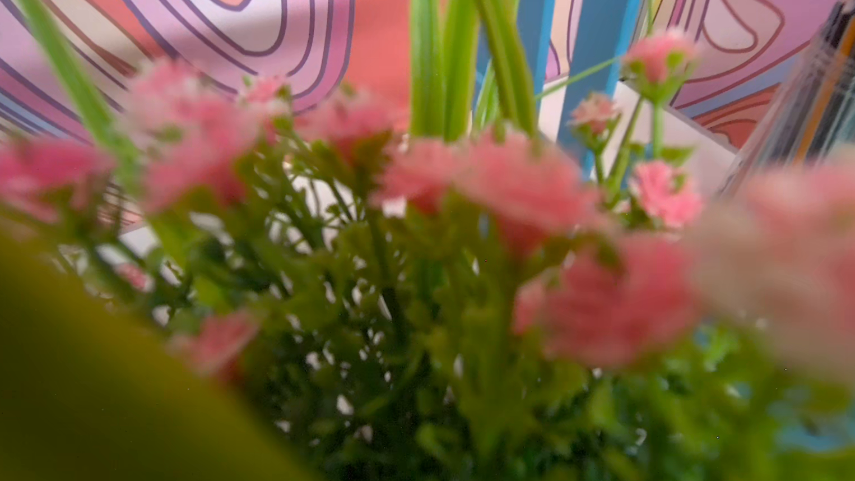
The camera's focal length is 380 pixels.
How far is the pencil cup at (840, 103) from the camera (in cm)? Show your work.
Physical size: about 6.1 cm
Edge pixels: (821, 40), (852, 143)
Apparent size = sqrt((852 - 821)^2 + (143 - 40)^2) = 108 px
Distance = focal length * physical size / apparent size = 380 * 6.1 / 108 = 21.5 cm
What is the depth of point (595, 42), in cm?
13.4
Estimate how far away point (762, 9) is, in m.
0.404
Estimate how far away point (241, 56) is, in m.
0.337
